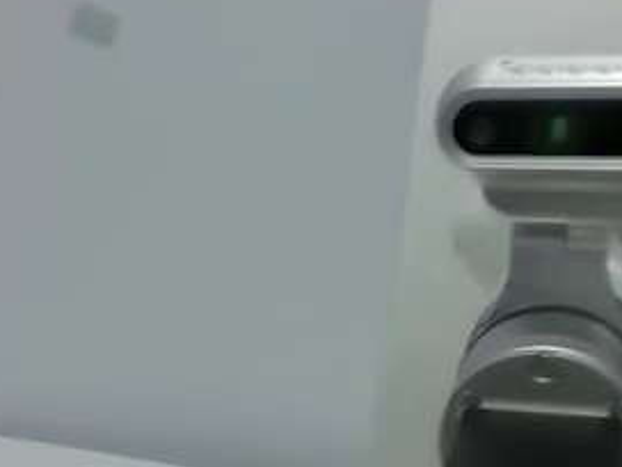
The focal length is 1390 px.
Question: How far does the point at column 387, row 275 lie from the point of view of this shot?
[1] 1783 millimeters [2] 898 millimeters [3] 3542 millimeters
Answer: 2

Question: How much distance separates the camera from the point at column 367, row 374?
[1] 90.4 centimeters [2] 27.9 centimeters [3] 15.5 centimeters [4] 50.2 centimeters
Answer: 1

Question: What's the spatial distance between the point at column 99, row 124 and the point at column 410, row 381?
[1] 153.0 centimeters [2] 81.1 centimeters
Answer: 2

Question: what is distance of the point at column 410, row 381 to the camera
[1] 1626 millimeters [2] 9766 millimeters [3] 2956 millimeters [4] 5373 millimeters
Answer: 1

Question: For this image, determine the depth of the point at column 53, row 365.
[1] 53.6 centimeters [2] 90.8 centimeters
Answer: 2

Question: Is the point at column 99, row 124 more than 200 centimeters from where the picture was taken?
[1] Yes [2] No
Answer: 2

